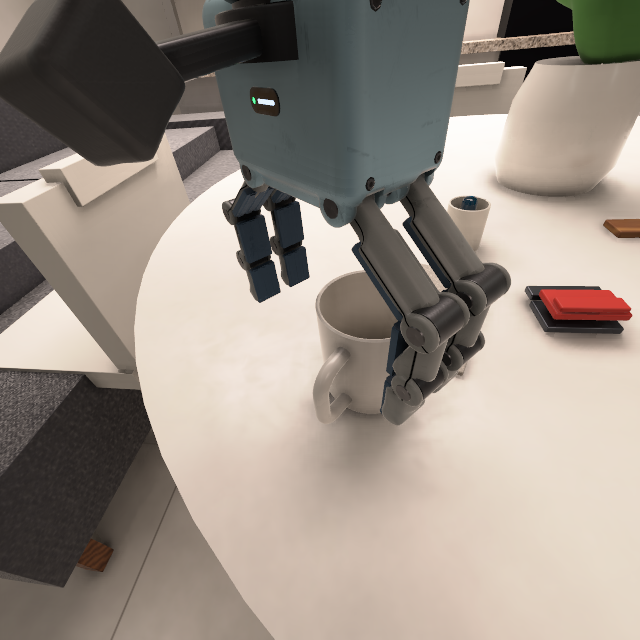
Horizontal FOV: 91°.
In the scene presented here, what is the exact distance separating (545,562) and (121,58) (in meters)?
0.289

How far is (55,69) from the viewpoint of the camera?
0.054 m

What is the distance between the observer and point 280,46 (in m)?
0.088

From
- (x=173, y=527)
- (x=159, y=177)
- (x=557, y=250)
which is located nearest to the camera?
(x=557, y=250)

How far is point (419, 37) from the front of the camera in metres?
0.086

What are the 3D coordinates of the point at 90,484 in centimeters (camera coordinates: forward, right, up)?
(72.4, -52.8, -37.8)

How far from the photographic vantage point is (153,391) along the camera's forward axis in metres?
0.303

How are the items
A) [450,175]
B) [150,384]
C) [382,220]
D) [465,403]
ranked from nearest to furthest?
[382,220], [465,403], [150,384], [450,175]

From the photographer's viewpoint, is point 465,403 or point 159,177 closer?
point 465,403

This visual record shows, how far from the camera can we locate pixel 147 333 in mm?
366

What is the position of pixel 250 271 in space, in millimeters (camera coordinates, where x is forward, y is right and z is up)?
(217, -48, 33)

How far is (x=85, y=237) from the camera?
539 millimetres

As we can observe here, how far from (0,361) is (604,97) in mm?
1263

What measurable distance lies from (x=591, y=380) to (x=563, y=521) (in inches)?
5.26

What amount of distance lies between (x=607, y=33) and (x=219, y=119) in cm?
205.4

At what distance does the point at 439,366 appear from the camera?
0.410 feet

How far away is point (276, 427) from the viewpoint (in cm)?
26.5

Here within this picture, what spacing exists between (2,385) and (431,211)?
3.157 ft

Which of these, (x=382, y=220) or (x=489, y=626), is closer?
(x=382, y=220)

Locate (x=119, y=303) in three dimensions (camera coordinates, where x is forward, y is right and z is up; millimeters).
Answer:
(617, -393, 32)

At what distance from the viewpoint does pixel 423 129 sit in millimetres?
104

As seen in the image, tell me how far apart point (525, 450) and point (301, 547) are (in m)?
0.175
